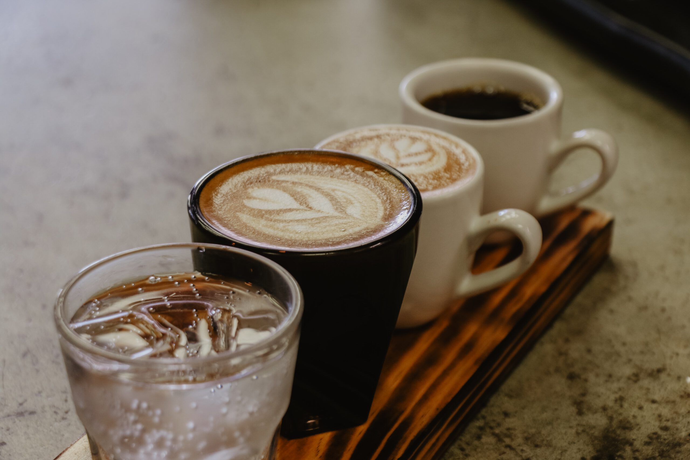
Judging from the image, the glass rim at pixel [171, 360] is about 75 millimetres long.
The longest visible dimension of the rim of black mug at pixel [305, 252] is 82 millimetres.
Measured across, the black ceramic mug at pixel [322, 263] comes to 72 millimetres.
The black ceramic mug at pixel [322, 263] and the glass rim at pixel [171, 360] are 67 millimetres apart.
